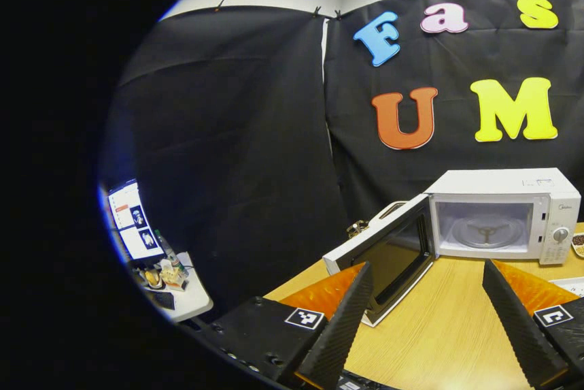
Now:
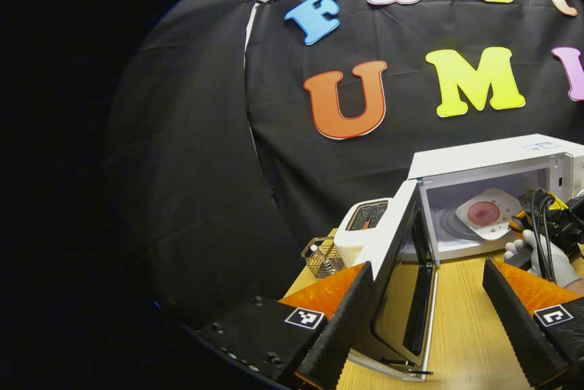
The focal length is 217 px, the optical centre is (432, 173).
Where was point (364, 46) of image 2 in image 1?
[419, 72]
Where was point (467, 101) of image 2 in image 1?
[502, 129]
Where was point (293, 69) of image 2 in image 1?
[363, 86]
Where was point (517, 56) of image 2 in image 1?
[556, 86]
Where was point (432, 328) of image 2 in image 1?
[405, 295]
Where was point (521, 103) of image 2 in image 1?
[553, 134]
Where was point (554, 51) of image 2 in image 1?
out of view
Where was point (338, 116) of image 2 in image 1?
[396, 130]
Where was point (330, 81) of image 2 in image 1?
[392, 101]
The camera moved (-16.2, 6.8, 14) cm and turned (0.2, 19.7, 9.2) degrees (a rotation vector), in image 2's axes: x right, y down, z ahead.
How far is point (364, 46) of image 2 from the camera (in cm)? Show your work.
Same point in image 1: (419, 72)
Lens distortion: too large to triangulate
Depth by eye ≈ 62.4 cm
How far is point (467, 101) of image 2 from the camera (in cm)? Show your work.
Same point in image 1: (502, 129)
Lens distortion: too large to triangulate
Depth by eye ≈ 71.2 cm
